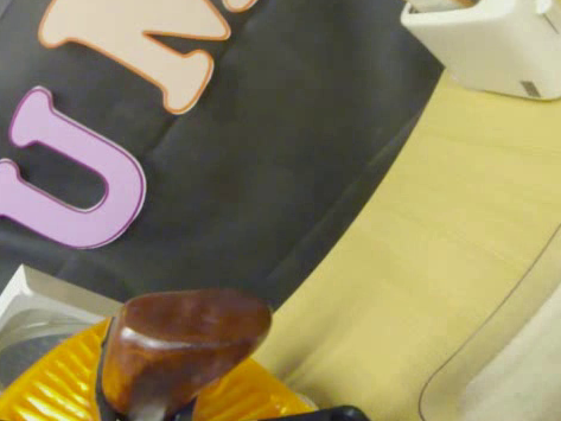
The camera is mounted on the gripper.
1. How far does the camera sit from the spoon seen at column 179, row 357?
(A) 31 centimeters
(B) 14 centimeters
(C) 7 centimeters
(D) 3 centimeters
C
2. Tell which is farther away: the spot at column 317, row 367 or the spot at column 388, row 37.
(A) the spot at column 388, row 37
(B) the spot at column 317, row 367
A
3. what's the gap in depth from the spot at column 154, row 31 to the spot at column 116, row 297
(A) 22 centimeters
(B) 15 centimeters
B
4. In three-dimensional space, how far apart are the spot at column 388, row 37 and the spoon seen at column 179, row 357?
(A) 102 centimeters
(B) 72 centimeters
B
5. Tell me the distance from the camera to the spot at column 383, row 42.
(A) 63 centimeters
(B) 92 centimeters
A
